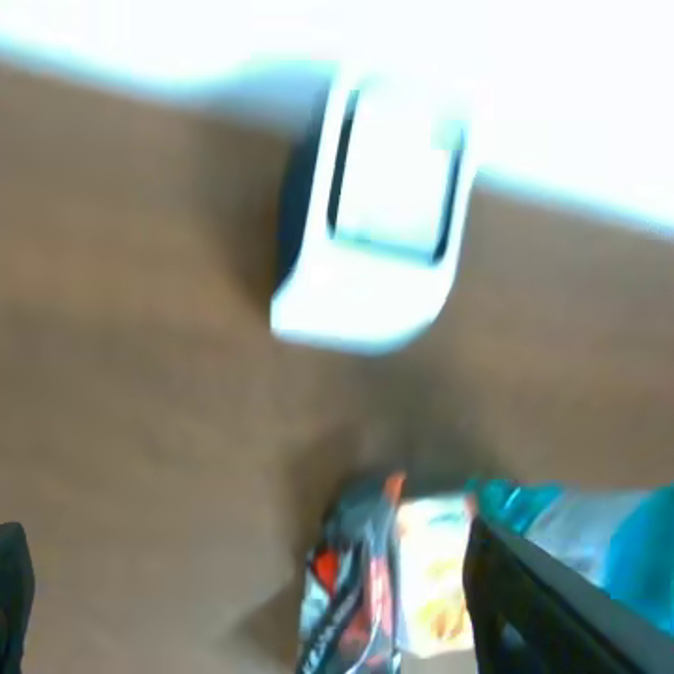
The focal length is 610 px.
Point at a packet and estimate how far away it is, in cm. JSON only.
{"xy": [349, 581], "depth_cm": 30.3}
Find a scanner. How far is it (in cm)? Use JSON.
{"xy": [380, 216], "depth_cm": 31.6}
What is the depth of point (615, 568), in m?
0.267
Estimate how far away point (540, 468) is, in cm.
39.4
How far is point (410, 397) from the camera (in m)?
0.374
